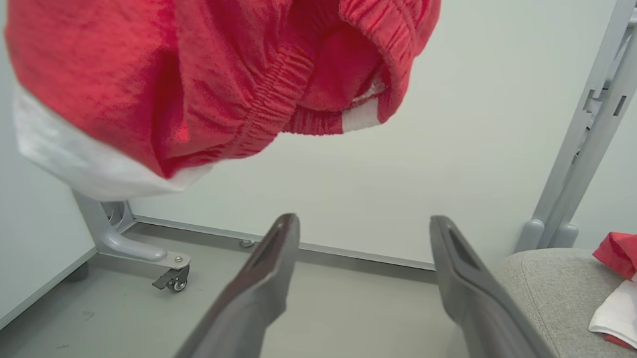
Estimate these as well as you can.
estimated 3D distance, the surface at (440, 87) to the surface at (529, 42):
155 millimetres
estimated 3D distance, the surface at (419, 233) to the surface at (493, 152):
233 millimetres
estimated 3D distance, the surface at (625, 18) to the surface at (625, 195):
321 millimetres
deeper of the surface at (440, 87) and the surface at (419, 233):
the surface at (419, 233)
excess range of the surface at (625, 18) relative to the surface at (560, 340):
189 millimetres
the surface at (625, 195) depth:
558 millimetres
